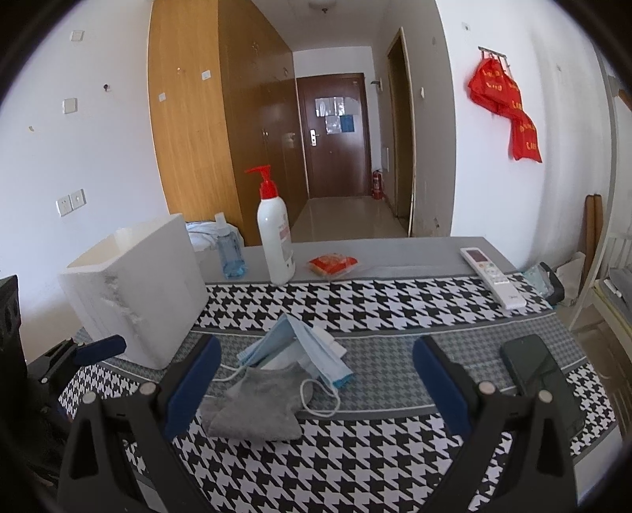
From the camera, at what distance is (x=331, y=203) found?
353.5cm

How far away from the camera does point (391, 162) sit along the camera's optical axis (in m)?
2.710

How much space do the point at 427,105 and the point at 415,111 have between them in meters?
0.309

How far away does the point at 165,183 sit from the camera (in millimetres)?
1379

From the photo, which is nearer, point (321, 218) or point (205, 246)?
point (205, 246)

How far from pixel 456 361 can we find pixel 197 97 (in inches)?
65.96

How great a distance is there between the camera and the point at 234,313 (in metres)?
0.363

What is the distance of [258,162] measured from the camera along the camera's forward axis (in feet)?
5.612

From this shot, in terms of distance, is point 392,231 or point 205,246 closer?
point 205,246

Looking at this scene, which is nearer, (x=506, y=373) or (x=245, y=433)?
(x=245, y=433)

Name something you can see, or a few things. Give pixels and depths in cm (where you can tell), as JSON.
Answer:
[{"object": "dark phone", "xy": [541, 375]}, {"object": "white foam box", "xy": [134, 288], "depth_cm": 22.2}, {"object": "pump bottle", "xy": [275, 233], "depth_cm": 37.2}, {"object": "grey sock", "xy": [257, 407], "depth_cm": 19.9}]

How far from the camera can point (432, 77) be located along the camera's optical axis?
102.2cm

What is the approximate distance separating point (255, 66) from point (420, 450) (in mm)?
2329

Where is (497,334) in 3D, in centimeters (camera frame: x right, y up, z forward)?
(24.7, -9.0, 25.3)

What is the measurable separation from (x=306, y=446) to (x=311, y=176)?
12.678 ft

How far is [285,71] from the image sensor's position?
7.714 feet

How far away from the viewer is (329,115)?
10.319 ft

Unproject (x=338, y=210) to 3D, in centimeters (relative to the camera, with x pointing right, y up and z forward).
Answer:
(30.3, 79.5, 321.6)
